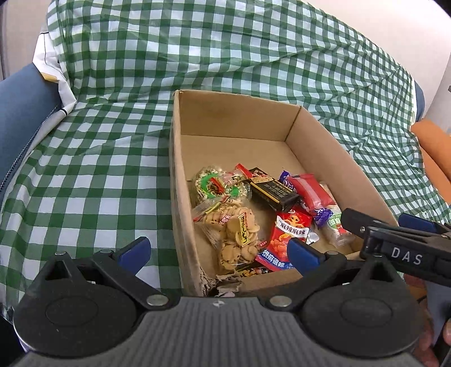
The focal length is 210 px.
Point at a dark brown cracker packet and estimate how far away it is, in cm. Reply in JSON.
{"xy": [281, 198], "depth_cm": 30.1}
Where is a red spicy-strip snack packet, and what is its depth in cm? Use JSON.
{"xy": [290, 224], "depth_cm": 28.8}
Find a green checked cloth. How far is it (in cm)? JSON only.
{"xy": [91, 189], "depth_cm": 31.6}
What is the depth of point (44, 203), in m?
0.264
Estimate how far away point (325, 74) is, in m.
0.620
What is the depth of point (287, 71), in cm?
59.4
